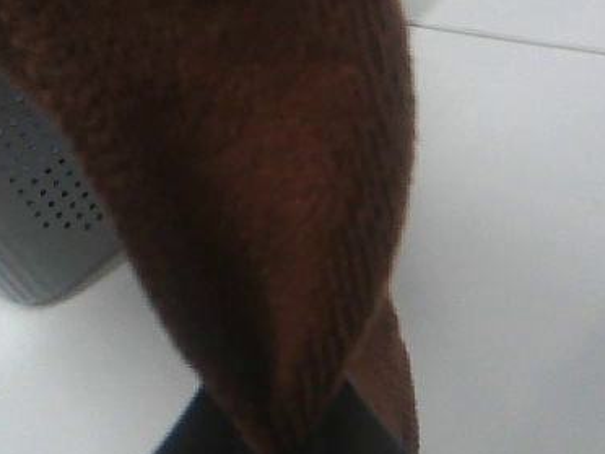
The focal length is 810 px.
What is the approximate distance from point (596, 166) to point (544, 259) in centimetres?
5.2

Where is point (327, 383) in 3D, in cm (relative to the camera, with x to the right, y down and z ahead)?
(0.3, 1.8, 9.7)

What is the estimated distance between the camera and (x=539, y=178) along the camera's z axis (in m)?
0.363

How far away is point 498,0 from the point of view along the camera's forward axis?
0.465 meters

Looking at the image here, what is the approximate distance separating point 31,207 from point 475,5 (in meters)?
0.272

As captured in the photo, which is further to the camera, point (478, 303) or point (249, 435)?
point (478, 303)

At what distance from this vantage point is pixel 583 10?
433 mm

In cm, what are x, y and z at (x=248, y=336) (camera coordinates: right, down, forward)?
(-0.7, 1.4, 10.3)

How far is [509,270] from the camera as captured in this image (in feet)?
1.111

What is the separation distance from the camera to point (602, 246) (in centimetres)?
33.1

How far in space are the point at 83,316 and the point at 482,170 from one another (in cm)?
21.1

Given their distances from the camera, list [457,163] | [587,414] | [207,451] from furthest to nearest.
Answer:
[457,163] → [587,414] → [207,451]

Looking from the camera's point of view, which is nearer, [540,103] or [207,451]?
[207,451]

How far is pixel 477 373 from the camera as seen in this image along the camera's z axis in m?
0.314

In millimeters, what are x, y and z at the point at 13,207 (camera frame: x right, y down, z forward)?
(-134, -9, 373)

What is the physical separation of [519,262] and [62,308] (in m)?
0.231

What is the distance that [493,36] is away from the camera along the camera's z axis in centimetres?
44.5

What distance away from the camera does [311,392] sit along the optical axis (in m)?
0.095

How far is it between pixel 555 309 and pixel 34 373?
0.814 feet

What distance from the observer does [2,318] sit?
43.6 cm

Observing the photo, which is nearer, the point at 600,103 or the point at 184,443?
the point at 184,443

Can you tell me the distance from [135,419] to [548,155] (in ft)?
0.719

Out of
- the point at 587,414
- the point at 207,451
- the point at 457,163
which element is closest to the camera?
the point at 207,451
